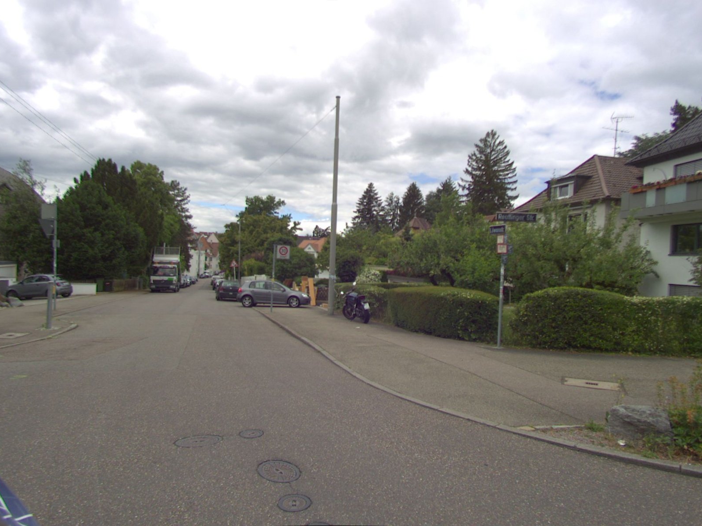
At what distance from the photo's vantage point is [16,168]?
103 feet

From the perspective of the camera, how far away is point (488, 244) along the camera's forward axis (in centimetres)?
1625

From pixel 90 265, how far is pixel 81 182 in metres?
12.2

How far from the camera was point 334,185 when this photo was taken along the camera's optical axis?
1829cm

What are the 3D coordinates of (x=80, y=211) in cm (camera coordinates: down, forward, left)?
(-384, 3279, 2079)

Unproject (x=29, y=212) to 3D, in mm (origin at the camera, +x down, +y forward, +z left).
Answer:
(-3599, 31201, 23570)

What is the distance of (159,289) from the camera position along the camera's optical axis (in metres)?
39.3

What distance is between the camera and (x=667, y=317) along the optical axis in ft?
28.3

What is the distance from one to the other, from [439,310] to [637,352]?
423 cm

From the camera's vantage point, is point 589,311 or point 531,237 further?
point 531,237

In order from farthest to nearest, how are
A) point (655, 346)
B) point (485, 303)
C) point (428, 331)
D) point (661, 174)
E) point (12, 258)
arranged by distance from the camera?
point (12, 258), point (661, 174), point (428, 331), point (485, 303), point (655, 346)

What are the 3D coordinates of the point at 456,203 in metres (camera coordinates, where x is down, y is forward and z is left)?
(-9.88, 75.08, -17.84)

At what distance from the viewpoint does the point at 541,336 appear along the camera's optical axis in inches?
383

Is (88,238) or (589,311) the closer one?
(589,311)

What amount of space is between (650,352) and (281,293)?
18.0 meters

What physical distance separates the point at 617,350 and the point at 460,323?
3.25 m

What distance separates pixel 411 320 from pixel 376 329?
3.38 feet

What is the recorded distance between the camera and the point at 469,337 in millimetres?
10668

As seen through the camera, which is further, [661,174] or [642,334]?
[661,174]

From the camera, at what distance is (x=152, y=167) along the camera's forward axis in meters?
70.6

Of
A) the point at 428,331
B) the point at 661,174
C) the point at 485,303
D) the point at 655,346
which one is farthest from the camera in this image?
the point at 661,174

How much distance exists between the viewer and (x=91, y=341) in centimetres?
916

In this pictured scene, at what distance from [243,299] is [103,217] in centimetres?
1666
